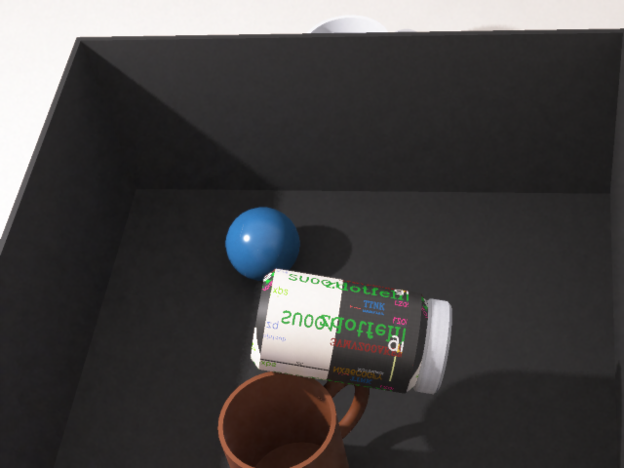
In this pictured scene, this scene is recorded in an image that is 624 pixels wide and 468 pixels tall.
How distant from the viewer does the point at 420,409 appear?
84.4 centimetres

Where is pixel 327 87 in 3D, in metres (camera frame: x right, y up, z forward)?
(0.011, 0.110, 0.894)

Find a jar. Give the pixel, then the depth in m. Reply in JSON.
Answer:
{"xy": [351, 332], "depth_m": 0.727}

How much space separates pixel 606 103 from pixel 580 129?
3.2cm

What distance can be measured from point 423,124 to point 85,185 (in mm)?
261

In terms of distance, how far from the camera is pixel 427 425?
0.834 m

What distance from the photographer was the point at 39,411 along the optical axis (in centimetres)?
82.9

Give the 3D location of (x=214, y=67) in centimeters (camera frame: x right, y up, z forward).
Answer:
(-7.2, 12.4, 89.4)

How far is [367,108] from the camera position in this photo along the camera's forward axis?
0.906 meters

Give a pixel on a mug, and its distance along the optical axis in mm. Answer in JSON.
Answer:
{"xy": [287, 423], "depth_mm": 816}

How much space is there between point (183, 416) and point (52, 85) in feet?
1.321

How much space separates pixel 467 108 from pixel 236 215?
0.704 ft

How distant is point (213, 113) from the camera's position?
0.933 m

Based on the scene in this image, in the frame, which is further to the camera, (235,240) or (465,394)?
(235,240)

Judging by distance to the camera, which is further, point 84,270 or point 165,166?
point 165,166

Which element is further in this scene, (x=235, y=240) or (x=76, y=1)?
(x=76, y=1)

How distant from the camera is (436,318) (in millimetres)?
737

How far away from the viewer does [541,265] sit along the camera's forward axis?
2.980 ft

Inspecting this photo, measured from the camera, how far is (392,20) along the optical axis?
1.114 metres
